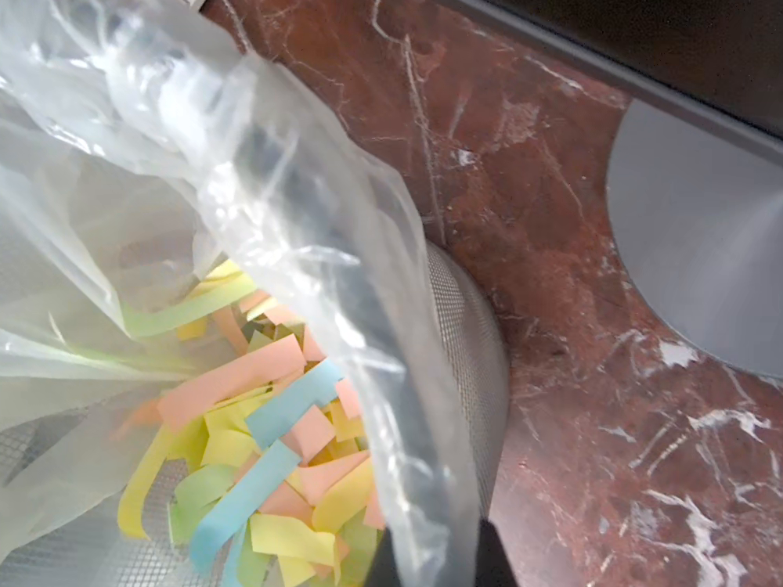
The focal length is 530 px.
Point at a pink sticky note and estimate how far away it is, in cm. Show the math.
Pixel: (273, 360)
Endpoints: (161, 416), (300, 346)
Apparent span = √((300 − 161)² + (416 − 346)²) = 156 px
Physical span ≈ 8.2 cm
Distance = focal length × physical span / apparent span = 530 × 8.2 / 156 = 27.9 cm
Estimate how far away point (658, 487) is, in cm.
31.5
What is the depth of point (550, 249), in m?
0.337
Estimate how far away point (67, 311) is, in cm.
22.0
